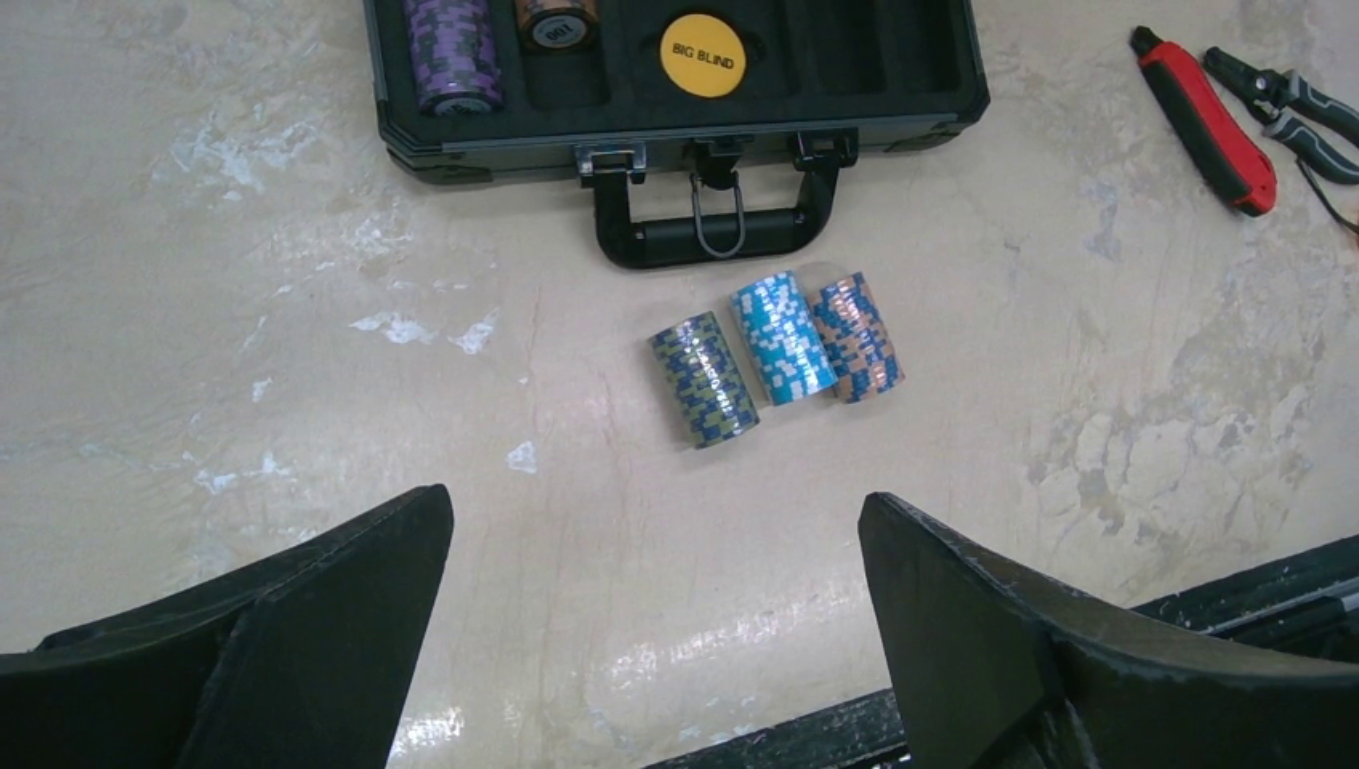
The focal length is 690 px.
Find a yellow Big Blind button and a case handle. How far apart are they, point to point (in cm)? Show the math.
Yellow Big Blind button: at (701, 44), depth ≈ 37.7 cm
Case handle: at (643, 244), depth ≈ 37.5 cm
Offset in the image plane ≈ 11.5 cm
Depth offset = 37.7 - 37.5 = 0.2 cm
Distance = sqrt(offset in the image plane^2 + depth offset^2) = sqrt(11.5^2 + 0.2^2) = 11.5 cm
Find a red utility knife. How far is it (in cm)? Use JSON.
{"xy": [1233, 164], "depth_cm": 48.8}
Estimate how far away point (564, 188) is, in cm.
38.8
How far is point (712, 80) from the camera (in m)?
0.376
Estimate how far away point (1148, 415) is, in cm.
48.0
